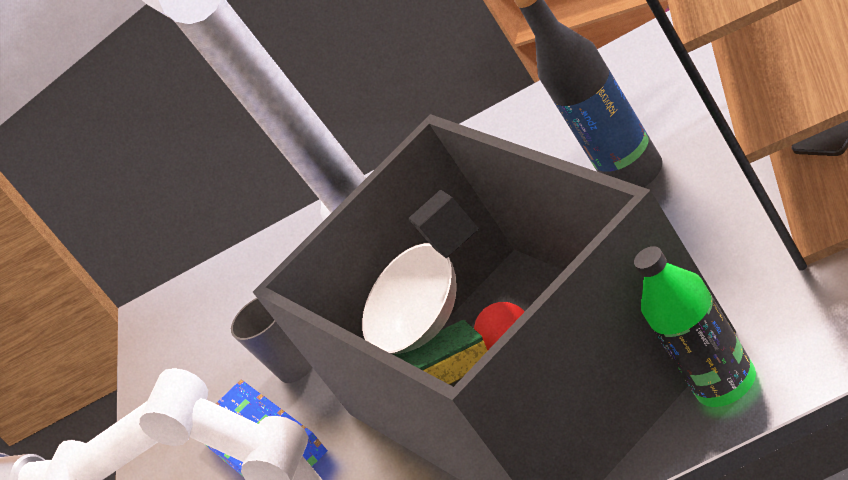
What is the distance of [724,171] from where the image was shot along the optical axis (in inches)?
92.21

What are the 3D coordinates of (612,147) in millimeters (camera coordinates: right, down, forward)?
(224, -110, 2360)

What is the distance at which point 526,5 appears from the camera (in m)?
2.263

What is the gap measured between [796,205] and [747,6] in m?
0.329

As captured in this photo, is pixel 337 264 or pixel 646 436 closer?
pixel 646 436

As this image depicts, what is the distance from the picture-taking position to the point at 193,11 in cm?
217.7

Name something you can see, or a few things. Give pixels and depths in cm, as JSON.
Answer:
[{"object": "sponge", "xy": [448, 353], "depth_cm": 221.2}, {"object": "cup", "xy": [269, 342], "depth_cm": 242.6}]

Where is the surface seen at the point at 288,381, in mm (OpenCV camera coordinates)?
(-169, 177, 2479)

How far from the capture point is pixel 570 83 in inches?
90.65

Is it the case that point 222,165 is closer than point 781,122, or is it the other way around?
point 781,122

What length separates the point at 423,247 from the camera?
2.279m

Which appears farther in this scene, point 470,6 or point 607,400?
point 470,6

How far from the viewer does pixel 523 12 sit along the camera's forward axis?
7.465ft

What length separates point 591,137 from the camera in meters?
2.354

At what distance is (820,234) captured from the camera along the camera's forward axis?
7.085 ft

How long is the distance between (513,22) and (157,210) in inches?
40.57

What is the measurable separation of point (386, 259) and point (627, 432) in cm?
40.3

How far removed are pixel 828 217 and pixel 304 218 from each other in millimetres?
831
